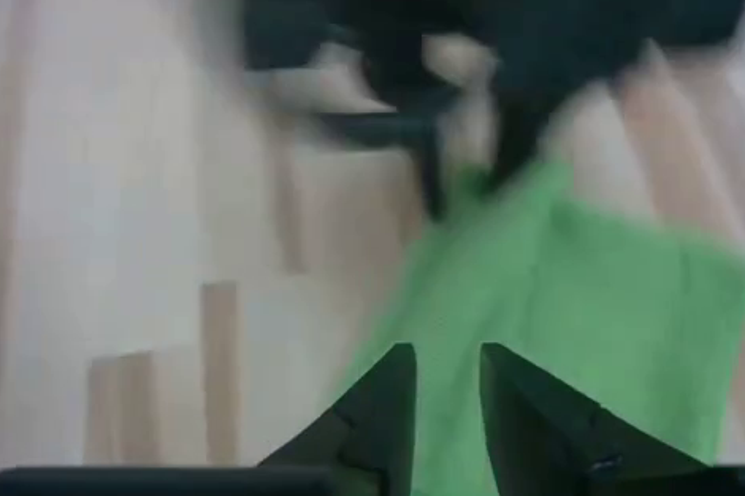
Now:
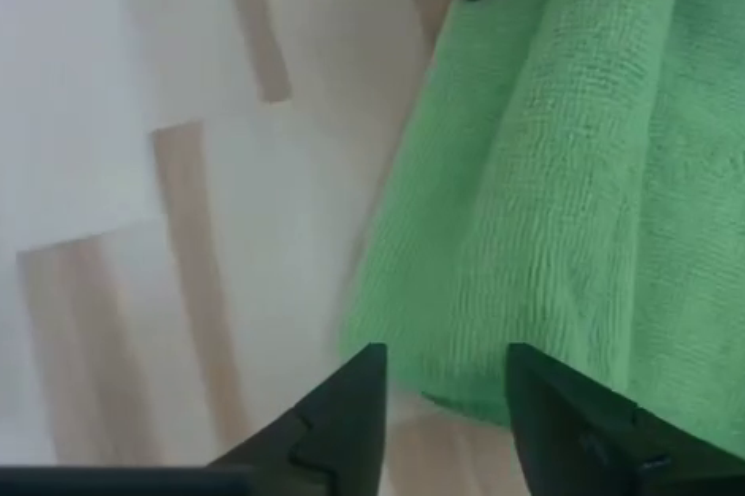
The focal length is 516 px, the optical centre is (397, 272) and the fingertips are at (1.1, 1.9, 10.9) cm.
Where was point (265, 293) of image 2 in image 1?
[267, 404]
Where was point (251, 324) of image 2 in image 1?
[253, 424]
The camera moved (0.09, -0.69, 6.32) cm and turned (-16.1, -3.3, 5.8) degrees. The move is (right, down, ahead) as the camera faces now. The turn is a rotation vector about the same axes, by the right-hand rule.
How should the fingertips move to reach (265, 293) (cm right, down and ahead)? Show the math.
Match in image 1: (267, 404)
Lens distortion: small
Without the rotation = (267, 404) rotated by (16.1, 3.3, -5.8) degrees = (308, 266)
Parallax in x = 308 − 265 = 43 px
Pixels from centre = 308 − 397 = -89 px
Depth = (focal length × move right − pixels from centre × move ahead) ÷ parallax = (516 × 0.09 − (-89) × 6.32) ÷ 43 = (46.44 − (-562.48)) ÷ 43 = 608.92 ÷ 43 = 14.2 cm
Right of the camera = (x − centre x) × depth ÷ focal length = (265 − 397) × 14.2 ÷ 516 = -3.6 cm
Down from the camera = (y − centre y) × depth ÷ focal length = (293 − 272) × 14.2 ÷ 516 = 0.6 cm
From the fingertips = (right, down, depth) − fingertips = (-3.6, 0.6, 14.2) − (1.1, 1.9, 10.9) = (-4.7, -1.3, 3.3) cm
Is that point where the fingertips would close? no
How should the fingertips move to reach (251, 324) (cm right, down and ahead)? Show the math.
Match in image 1: (253, 424)
Lens distortion: small
Without the rotation = (253, 424) rotated by (16.1, 3.3, -5.8) degrees = (298, 285)
Parallax in x = 298 − 251 = 47 px
Pixels from centre = 298 − 397 = -99 px
Depth = (focal length × move right − pixels from centre × move ahead) ÷ parallax = (516 × 0.09 − (-99) × 6.32) ÷ 47 = (46.44 − (-625.68)) ÷ 47 = 672.12 ÷ 47 = 14.3 cm
Right of the camera = (x − centre x) × depth ÷ focal length = (251 − 397) × 14.3 ÷ 516 = -4.0 cm
Down from the camera = (y − centre y) × depth ÷ focal length = (324 − 272) × 14.3 ÷ 516 = 1.4 cm
From the fingertips = (right, down, depth) − fingertips = (-4.0, 1.4, 14.3) − (1.1, 1.9, 10.9) = (-5.1, -0.5, 3.4) cm
Is that point where the fingertips would close? no
